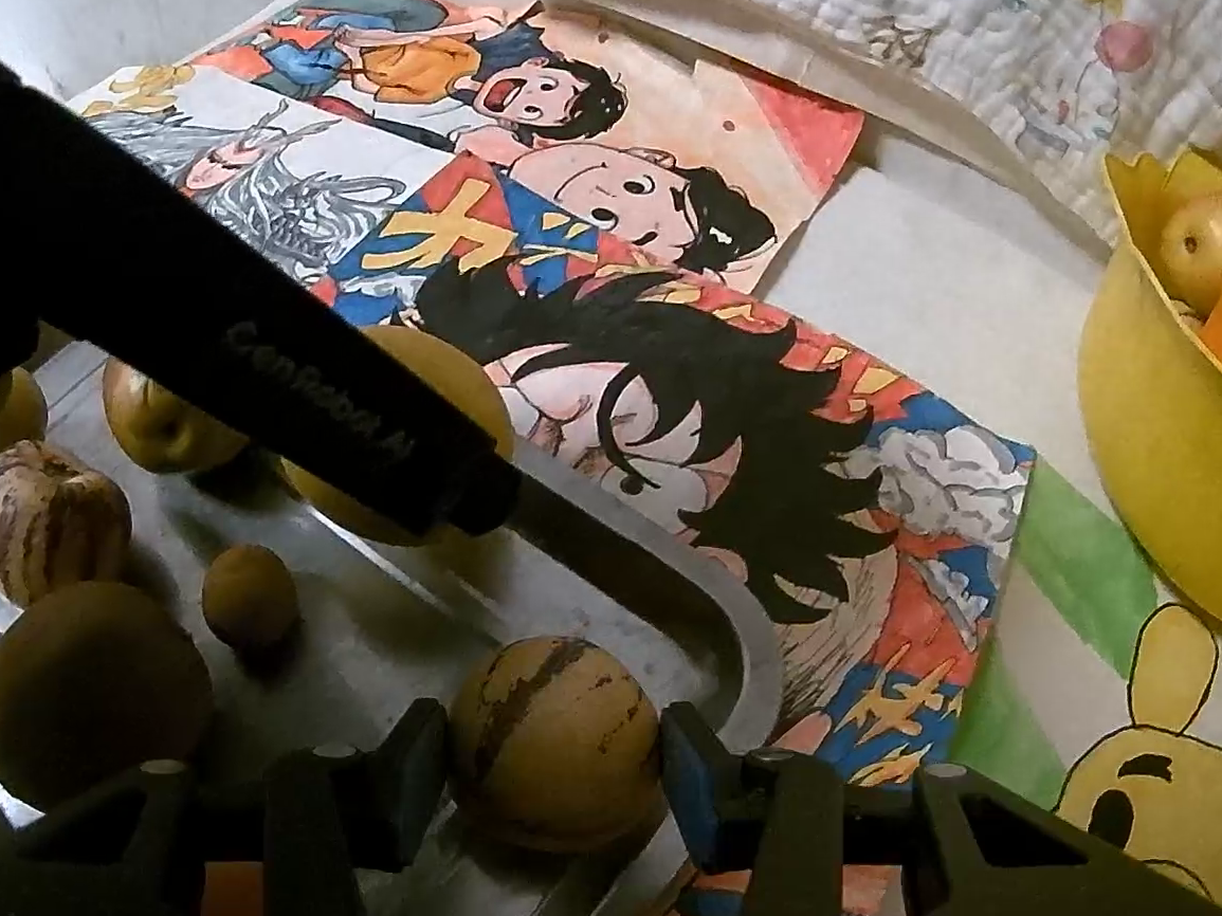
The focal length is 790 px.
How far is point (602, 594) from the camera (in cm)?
22.6
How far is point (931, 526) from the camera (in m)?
0.242
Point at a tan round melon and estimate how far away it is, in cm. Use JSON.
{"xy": [555, 745], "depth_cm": 12.5}
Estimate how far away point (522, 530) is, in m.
0.235
